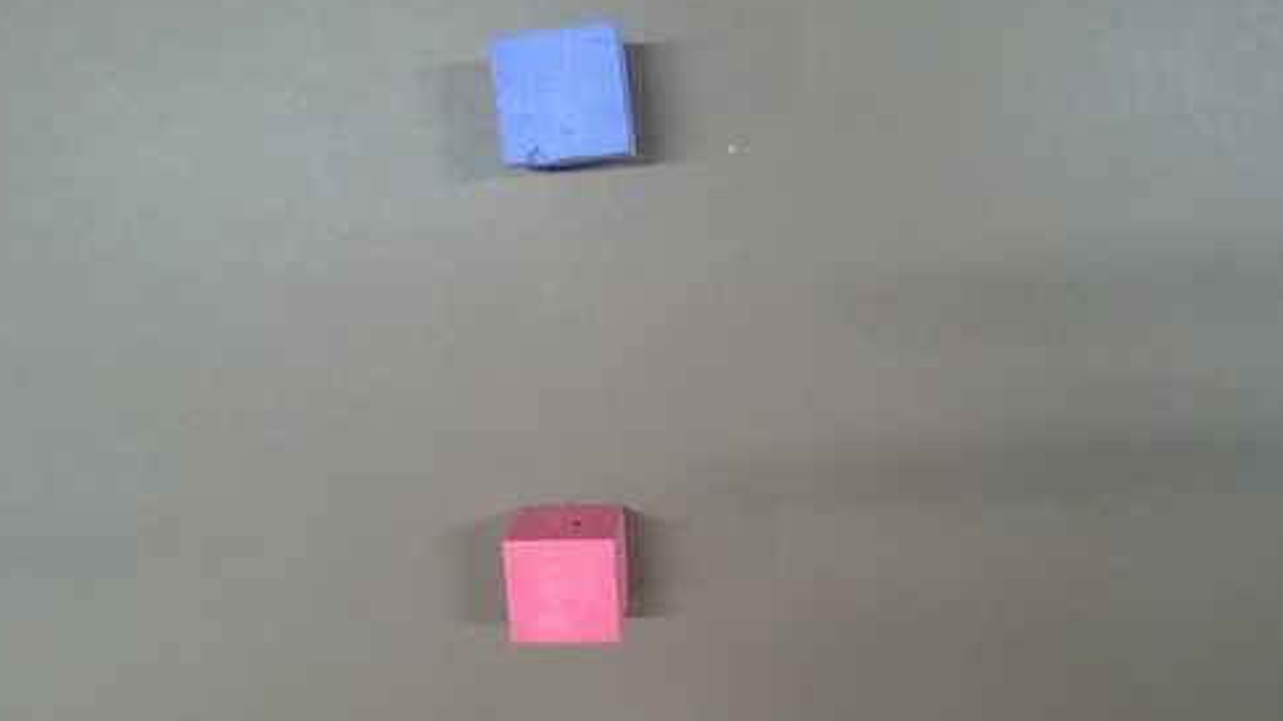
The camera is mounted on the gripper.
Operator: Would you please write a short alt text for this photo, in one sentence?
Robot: Two coloured cubes sit far apart on a plain grey surface.
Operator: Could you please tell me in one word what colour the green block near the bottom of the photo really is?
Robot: Pink
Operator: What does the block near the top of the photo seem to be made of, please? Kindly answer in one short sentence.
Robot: It seems to be made of foam or a similar soft material, with a few nicks in its surface.
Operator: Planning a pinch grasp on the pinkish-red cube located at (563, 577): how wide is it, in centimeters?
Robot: About 6.5 centimetres
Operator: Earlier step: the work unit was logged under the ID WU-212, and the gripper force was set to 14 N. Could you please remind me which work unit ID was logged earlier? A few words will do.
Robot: Work unit WU-212
